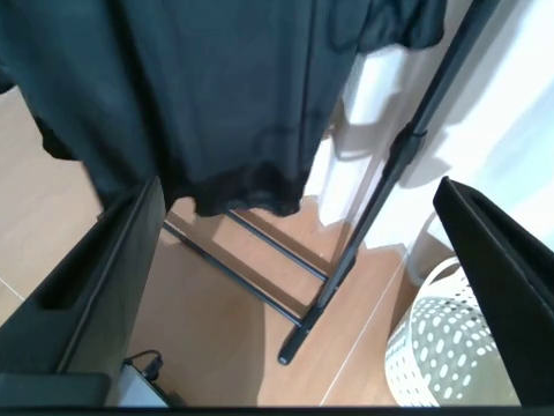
Does the spot at <449, 269> appear deeper in the image than the spot at <247, 297>? Return a boolean.
=> False
Which is the far one, the spot at <32, 136> or the spot at <5, 303>?
=> The spot at <32, 136>
Tell me how far into the scene the spot at <274, 264> sits, measured from the camera. Measure in m. No need to be exact.
=> ~1.2 m
What's the length of the vector from the spot at <322, 252> to the spot at <32, 136>? Measure in m. No need to be exact.
=> ~1.2 m
Distance of the spot at <322, 252> from the lens? Measure in m. No need to be exact.
=> ~1.2 m
